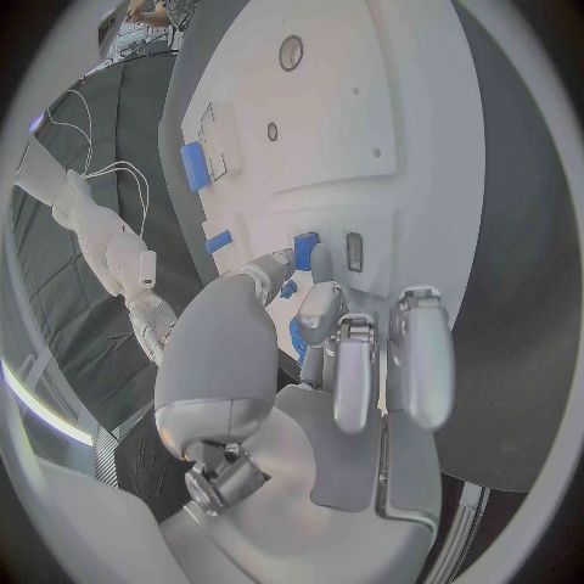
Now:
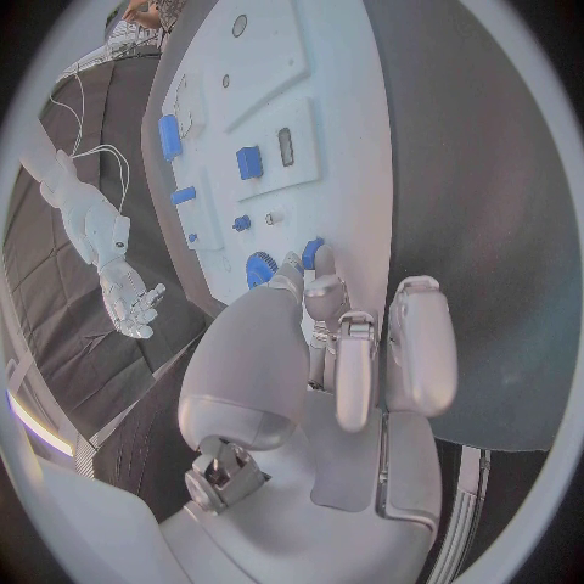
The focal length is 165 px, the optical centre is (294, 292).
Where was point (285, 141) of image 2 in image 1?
[355, 247]
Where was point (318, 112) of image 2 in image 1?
[399, 227]
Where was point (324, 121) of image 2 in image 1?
[404, 240]
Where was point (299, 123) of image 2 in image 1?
[377, 237]
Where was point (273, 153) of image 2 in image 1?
[338, 251]
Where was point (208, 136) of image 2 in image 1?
[246, 185]
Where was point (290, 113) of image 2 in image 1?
[366, 219]
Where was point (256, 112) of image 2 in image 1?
[315, 188]
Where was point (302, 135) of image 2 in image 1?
[377, 251]
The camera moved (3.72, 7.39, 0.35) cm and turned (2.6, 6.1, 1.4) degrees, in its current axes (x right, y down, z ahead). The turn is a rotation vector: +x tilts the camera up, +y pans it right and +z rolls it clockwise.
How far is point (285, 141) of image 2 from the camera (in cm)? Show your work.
Same point in image 1: (355, 247)
Lens distortion: too large to triangulate
Depth ~ 10.9 cm
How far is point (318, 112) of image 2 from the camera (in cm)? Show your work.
Same point in image 1: (399, 227)
Lens distortion: too large to triangulate
Depth ~ 9.1 cm
